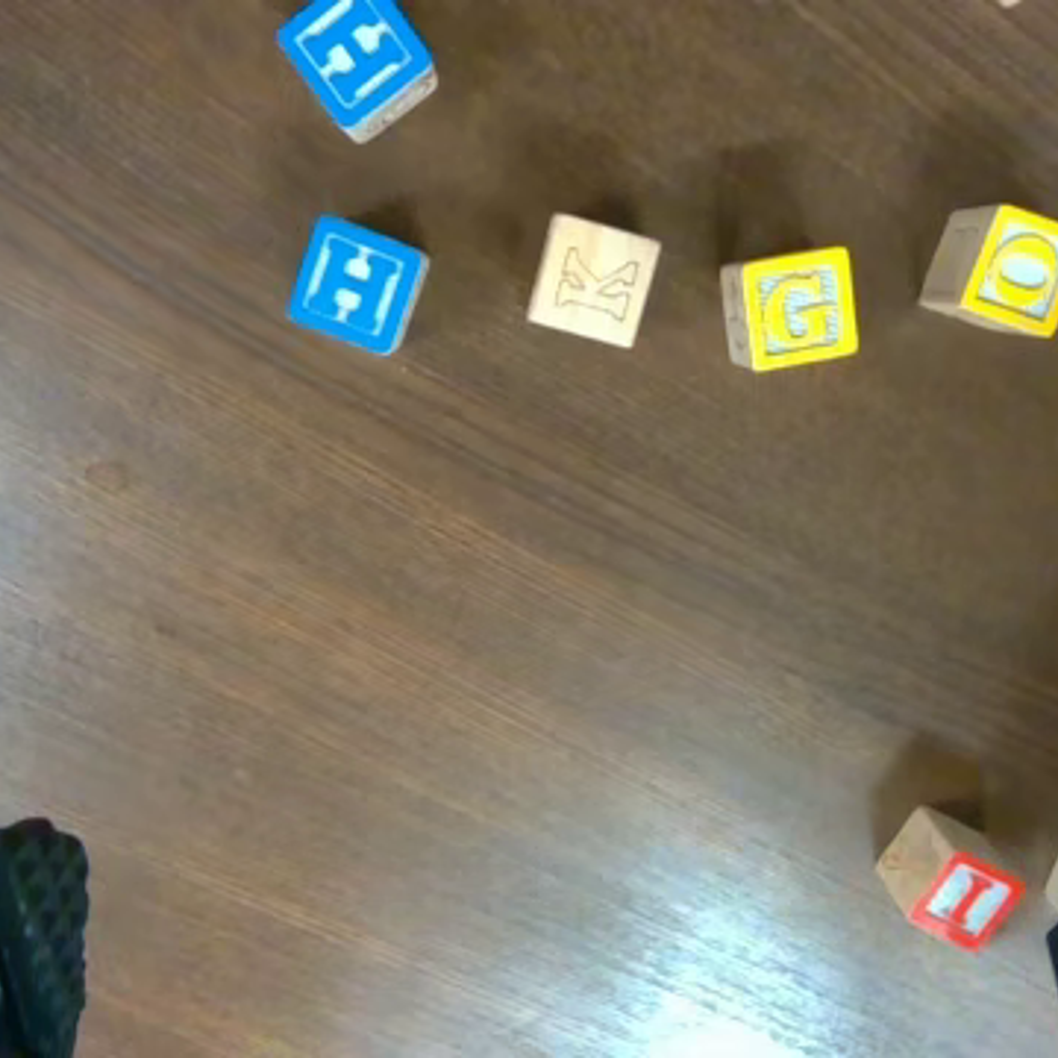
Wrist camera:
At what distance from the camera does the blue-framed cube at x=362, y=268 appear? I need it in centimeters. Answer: ~26.1 centimeters
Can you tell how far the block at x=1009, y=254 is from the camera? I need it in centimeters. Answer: ~26.8 centimeters
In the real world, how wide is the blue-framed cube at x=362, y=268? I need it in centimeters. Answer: ~3.2 centimeters
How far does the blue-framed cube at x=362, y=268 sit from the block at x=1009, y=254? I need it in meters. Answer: ~0.181 meters
